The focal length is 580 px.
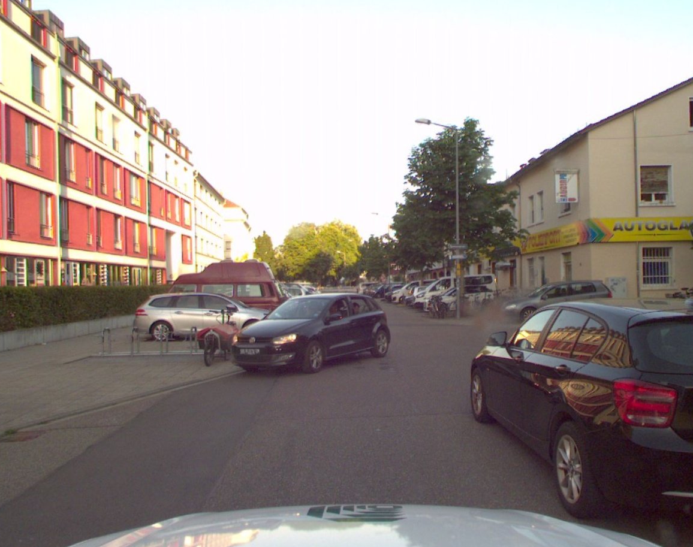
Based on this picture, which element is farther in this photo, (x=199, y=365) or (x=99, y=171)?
(x=99, y=171)

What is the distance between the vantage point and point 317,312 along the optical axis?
1231 centimetres

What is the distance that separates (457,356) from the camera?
39.8ft

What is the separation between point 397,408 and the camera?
723 centimetres

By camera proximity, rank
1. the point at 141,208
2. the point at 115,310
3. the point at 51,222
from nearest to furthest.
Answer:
1. the point at 115,310
2. the point at 51,222
3. the point at 141,208

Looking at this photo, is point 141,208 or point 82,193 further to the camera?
point 141,208

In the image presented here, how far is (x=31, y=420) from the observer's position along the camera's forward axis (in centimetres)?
751

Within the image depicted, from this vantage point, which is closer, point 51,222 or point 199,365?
point 199,365

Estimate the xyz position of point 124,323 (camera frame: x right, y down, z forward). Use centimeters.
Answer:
(-884, 198, 2316)

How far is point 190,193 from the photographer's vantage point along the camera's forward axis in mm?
59868

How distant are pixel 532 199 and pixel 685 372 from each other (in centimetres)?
3199

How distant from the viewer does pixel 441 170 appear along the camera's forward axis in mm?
27391

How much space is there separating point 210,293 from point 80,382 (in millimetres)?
7781

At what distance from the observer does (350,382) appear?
9228 millimetres

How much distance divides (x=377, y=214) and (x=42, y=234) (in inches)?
1289

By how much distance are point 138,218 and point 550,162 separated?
30133 millimetres

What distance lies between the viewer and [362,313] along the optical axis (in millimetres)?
12113

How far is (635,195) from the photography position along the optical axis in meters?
25.0

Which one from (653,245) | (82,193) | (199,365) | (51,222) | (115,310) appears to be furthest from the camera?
(82,193)

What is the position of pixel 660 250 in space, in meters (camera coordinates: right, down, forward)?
(15.88, -1.15, 29.45)

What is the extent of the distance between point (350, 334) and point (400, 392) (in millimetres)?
3301

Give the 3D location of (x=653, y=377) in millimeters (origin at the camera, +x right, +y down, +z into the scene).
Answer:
(1756, 586, 3311)

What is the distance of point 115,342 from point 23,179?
1655cm
